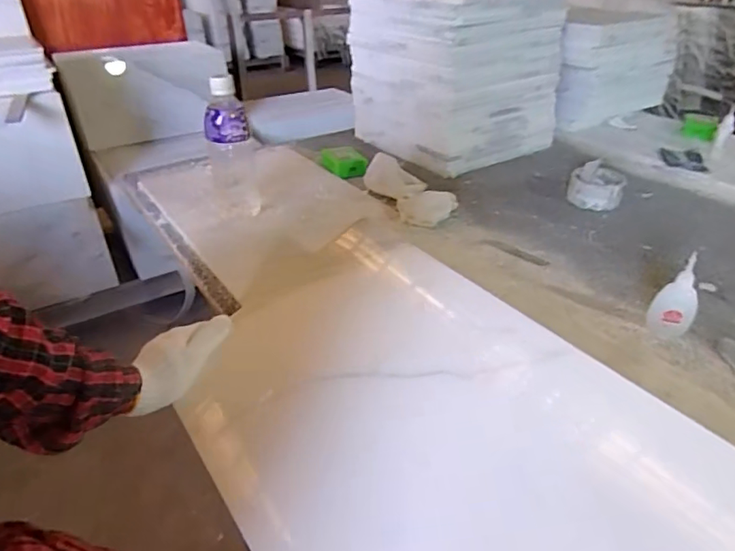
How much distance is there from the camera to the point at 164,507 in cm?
131.8

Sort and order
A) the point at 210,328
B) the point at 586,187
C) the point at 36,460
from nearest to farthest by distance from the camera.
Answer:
the point at 210,328, the point at 586,187, the point at 36,460

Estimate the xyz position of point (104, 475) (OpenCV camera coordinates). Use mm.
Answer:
(-665, 505, 1329)

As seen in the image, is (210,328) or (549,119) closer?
(210,328)

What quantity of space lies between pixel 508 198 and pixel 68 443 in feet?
2.37

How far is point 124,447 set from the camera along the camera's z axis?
1.36 m

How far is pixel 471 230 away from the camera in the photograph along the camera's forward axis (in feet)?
2.58

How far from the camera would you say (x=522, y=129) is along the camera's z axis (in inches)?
40.87

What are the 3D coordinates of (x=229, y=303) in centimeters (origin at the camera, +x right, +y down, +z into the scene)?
(-17.1, 3.5, 64.9)

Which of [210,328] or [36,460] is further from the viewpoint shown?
[36,460]

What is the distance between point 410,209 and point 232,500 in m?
0.49

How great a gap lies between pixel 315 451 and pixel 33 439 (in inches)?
9.50

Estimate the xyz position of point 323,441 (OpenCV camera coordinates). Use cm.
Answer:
(-4.0, 15.1, 48.0)

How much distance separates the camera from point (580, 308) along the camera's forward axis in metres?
0.63

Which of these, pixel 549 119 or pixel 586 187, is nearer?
pixel 586 187

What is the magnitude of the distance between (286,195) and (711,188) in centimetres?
74.2

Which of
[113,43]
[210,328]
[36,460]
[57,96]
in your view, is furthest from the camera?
[113,43]

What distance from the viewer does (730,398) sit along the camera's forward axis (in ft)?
1.68

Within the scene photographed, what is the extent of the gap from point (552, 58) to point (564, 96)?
0.10 m

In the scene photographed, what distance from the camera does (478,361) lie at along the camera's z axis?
463 mm

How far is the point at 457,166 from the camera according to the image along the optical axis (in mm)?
965

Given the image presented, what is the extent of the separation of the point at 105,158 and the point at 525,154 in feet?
5.91

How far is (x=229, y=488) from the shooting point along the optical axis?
47.0 centimetres
